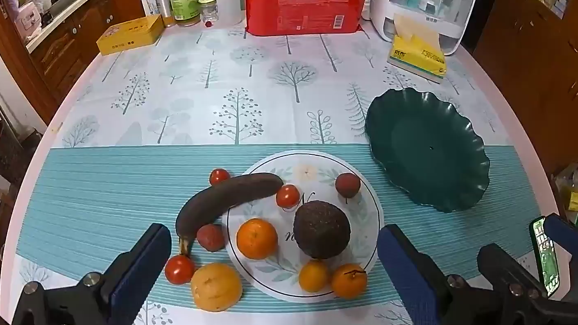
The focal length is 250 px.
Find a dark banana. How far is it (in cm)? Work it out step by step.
Pixel: (224, 198)
Edges: (178, 236), (264, 172)
Size in the image = √((264 - 178)² + (236 - 172)²) = 107 px
Physical size ≈ 12.7 cm
Depth = focal length × physical size / size in the image = 250 × 12.7 / 107 = 29.7 cm
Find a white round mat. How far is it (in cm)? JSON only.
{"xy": [367, 206], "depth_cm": 30.5}
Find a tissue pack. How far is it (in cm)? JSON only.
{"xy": [418, 53], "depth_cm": 43.6}
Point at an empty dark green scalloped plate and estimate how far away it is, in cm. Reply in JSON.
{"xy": [429, 149], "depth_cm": 34.9}
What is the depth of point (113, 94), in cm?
44.4
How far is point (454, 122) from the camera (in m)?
0.37
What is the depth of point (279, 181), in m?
0.31
